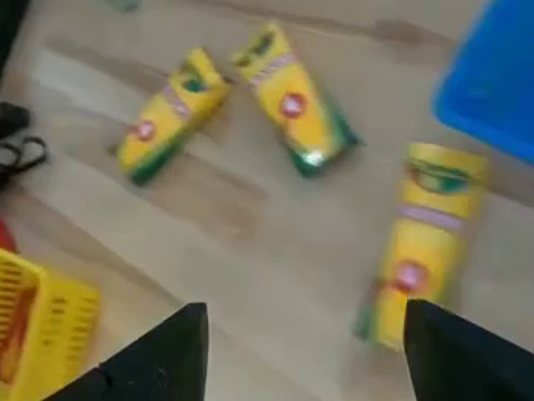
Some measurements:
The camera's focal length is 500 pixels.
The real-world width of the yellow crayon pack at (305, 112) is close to twenty-eight millimetres.
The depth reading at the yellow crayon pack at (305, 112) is two hundred sixty-three millimetres.
